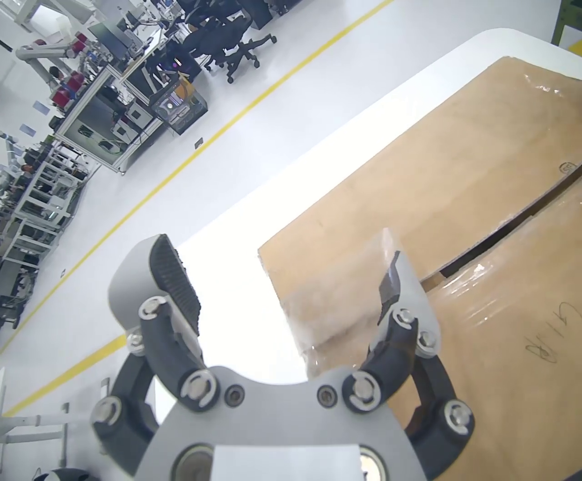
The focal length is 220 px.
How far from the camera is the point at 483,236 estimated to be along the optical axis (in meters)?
0.142

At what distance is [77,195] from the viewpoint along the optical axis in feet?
12.717

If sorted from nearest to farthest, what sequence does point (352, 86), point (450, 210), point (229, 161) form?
point (450, 210) < point (352, 86) < point (229, 161)

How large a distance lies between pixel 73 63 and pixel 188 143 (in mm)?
2115

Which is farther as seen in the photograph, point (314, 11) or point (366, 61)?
point (314, 11)

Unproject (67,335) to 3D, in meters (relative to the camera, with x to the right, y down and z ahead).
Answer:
(-2.243, 0.971, 2.098)

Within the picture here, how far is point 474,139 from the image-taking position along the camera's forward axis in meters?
0.167

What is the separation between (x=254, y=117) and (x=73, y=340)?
2722 millimetres

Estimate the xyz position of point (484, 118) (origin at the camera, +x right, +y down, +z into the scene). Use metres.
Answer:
(0.168, -0.104, 0.168)

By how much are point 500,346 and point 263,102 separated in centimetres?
216.6

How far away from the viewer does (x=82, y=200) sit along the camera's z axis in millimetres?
3658

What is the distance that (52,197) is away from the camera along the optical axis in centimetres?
351.9

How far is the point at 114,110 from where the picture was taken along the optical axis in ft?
8.610

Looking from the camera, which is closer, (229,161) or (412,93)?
(412,93)

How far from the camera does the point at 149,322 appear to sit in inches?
2.98

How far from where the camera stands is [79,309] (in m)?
2.158

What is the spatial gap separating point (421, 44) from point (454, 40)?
0.187 metres

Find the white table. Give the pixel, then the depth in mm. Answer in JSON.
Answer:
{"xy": [219, 272], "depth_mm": 489}
